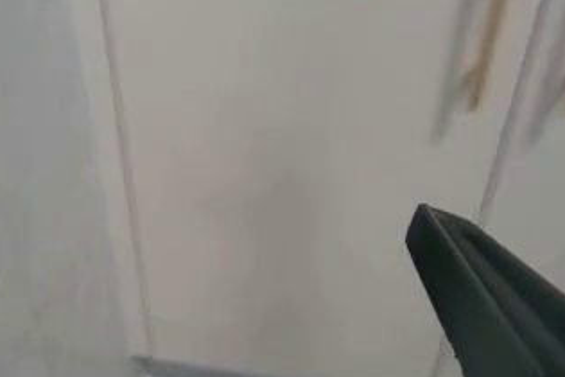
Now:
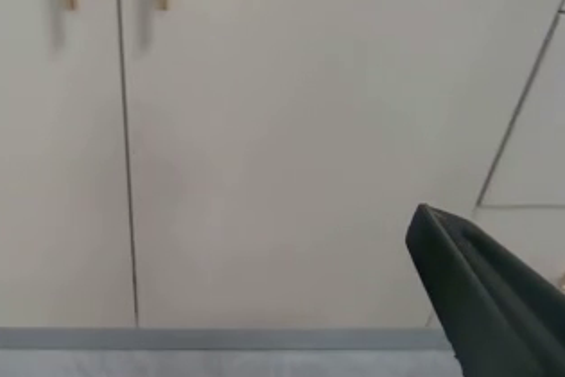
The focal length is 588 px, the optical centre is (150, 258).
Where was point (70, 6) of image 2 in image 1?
[472, 104]
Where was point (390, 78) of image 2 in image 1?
out of view
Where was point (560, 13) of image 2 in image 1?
out of view
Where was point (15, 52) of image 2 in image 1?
[393, 137]
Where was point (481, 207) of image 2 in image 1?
out of view
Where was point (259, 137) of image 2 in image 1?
out of view
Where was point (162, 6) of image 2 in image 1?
out of view
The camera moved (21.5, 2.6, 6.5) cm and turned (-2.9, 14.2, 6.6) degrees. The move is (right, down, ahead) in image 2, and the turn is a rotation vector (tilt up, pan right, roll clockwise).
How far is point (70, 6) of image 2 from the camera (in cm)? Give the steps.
Match in image 1: (472, 104)
Lens distortion: small
Corrected for the turn = (472, 104) rotated by (2.9, -14.2, -6.6) degrees = (286, 62)
Parallax in x = 286 − 70 = 216 px
Pixels from centre = 286 − 150 = 136 px
Depth = (focal length × move right − pixels from centre × move ahead) / parallax = (588 × 21.5 − 136 × 6.5) / 216 = (12642 − 884) / 216 = 11758 / 216 = 54.4 cm
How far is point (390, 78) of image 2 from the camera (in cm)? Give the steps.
Match in image 1: out of view, so can't triangulate
Depth ≈ 58.9 cm
